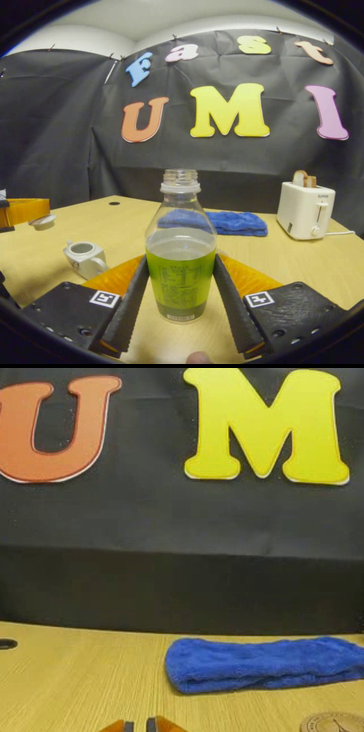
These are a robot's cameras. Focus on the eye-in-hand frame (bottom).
The round coaster seen at x=339, y=729 lies at roughly 33 cm from the camera.
From where the picture was taken, pixel x=72, y=592 is about 71 cm away.
Pixel x=228, y=491 lies at roughly 69 cm from the camera.
Along the camera's viewing axis, pixel x=245, y=464 is 69 cm out.
Pixel x=257, y=636 sits 70 cm from the camera.
Seen from the camera, pixel x=261, y=431 lies at a depth of 69 cm.
The distance between the lens and pixel x=95, y=511 is 71 cm.
